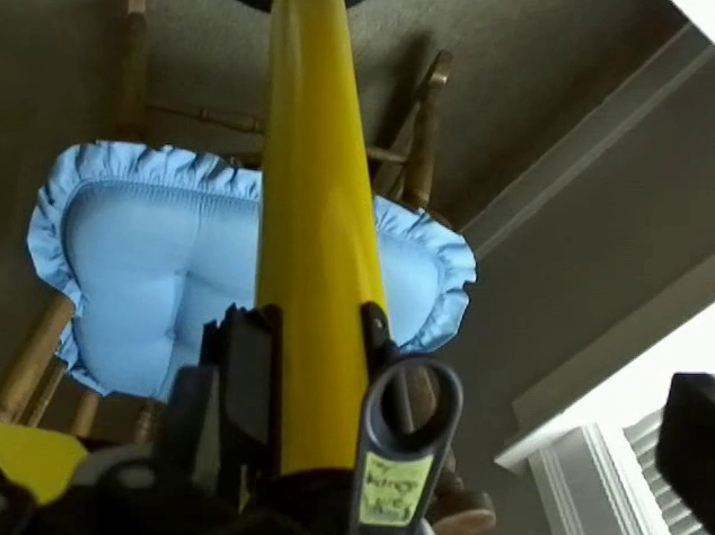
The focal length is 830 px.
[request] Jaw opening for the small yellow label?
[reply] 0.016 meters
